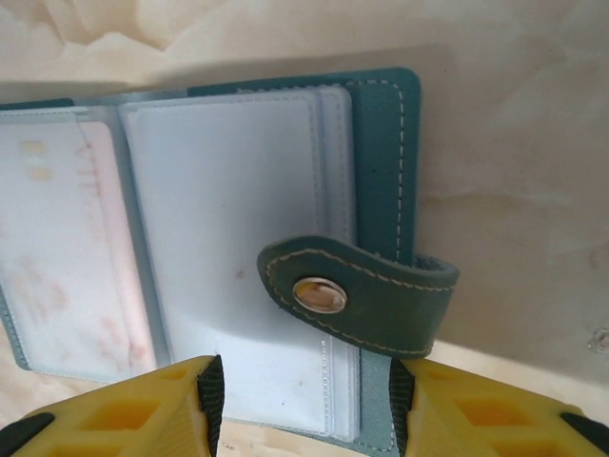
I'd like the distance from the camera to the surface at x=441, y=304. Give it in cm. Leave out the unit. 7.9
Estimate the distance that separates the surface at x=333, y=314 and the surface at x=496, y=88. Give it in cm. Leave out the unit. 6.0
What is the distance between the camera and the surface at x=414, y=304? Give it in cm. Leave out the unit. 7.7
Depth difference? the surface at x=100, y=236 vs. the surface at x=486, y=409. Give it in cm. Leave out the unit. 4.4
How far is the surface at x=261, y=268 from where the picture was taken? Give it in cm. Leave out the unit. 8.7
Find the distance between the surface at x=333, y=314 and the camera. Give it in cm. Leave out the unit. 8.3
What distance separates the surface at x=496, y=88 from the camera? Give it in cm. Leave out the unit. 8.0
